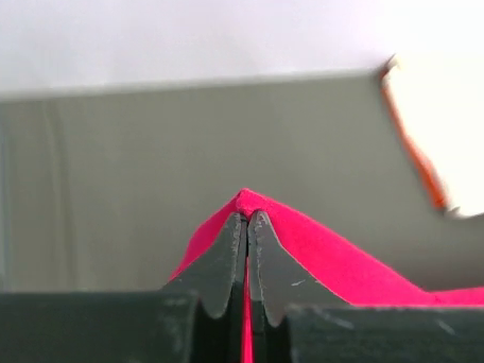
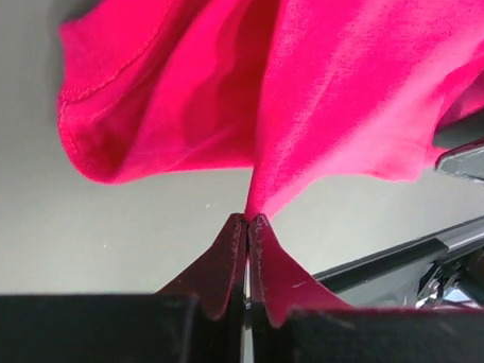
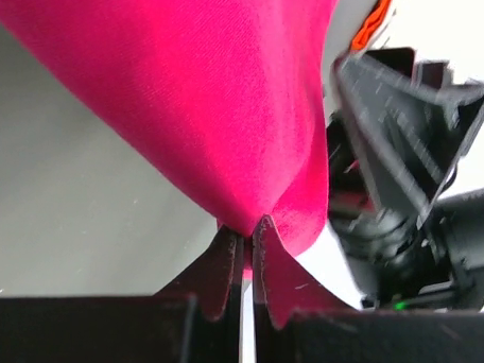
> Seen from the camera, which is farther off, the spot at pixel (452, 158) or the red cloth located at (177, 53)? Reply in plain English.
The farther one is the spot at pixel (452, 158).
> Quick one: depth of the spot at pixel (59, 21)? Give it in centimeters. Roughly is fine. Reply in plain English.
9 centimetres or so.
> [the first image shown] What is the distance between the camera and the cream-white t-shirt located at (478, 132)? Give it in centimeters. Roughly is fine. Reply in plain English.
Depth: 54 centimetres.
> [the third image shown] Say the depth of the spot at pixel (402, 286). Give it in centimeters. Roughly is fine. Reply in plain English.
It's roughly 29 centimetres from the lens.
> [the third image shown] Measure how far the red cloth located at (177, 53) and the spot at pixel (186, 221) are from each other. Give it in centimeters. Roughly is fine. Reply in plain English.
Around 21 centimetres.
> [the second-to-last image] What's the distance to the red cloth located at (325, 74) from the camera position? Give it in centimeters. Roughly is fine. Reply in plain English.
16 centimetres, roughly.
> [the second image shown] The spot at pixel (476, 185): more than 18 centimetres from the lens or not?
yes
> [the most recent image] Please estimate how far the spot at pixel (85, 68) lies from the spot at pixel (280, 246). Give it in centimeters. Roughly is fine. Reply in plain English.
Approximately 7 centimetres.
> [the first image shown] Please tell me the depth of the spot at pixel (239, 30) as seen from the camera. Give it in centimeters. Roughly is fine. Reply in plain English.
About 40 centimetres.
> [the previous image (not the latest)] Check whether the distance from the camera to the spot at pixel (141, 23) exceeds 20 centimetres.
no
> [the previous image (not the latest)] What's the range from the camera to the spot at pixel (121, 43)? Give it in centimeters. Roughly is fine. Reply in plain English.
Estimated at 12 centimetres.
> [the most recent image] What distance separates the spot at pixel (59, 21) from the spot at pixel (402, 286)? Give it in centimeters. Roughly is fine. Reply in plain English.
The distance is about 27 centimetres.
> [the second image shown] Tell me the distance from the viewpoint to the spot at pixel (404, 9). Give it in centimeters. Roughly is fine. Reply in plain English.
Its depth is about 17 centimetres.
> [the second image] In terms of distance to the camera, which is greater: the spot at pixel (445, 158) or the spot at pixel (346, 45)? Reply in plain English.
The spot at pixel (445, 158), it's more distant.
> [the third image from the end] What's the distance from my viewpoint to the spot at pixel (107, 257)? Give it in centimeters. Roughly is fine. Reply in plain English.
The depth is 36 centimetres.
